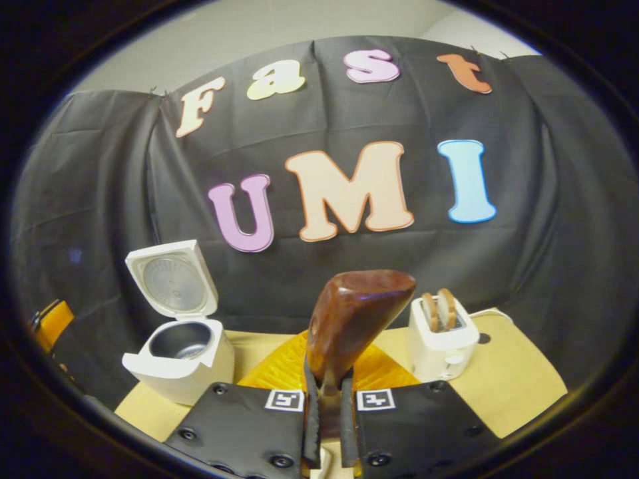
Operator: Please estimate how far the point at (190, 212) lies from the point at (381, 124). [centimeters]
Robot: Straight line: 79.8 centimeters.
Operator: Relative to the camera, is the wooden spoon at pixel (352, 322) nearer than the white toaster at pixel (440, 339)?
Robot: yes
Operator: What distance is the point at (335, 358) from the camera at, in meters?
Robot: I'd say 0.071 meters.
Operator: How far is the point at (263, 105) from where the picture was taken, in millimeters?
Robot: 608 millimeters, roughly.
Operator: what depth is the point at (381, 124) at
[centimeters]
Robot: Looks like 56.6 centimeters.
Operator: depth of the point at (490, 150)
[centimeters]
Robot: I'd say 48.2 centimeters.
